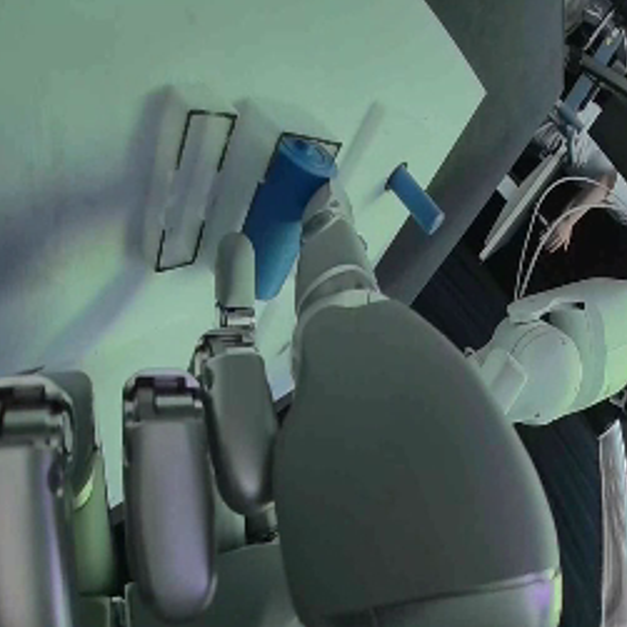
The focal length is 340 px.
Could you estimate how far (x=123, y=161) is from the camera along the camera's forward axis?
9.6 cm

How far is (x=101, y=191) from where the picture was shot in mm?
96

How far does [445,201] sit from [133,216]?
0.395m

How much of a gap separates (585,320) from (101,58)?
1.450 feet

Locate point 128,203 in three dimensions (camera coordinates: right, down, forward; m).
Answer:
(-0.066, -0.033, 0.107)

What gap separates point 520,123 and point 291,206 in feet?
1.591

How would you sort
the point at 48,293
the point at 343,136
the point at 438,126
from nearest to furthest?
the point at 48,293, the point at 343,136, the point at 438,126

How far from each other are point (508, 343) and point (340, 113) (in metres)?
0.280

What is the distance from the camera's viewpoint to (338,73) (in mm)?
139

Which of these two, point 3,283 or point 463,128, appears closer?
point 3,283

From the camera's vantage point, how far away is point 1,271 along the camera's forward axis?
8.0 centimetres

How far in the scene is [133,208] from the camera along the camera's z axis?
11.0 centimetres

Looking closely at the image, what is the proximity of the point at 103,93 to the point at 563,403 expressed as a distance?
0.413m

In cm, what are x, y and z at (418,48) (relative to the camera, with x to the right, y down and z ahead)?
(6.0, -12.0, 16.5)

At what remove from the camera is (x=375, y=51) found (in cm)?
14.5

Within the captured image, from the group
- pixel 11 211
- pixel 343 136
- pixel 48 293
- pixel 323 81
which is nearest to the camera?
pixel 11 211

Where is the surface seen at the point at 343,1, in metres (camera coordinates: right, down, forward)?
(0.013, -0.100, 0.114)

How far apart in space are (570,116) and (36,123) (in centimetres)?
141.4

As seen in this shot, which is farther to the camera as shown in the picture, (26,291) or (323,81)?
(323,81)

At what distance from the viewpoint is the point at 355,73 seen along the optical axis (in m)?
0.146

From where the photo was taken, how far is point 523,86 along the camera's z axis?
33.4 centimetres

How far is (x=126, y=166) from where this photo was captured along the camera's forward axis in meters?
0.098
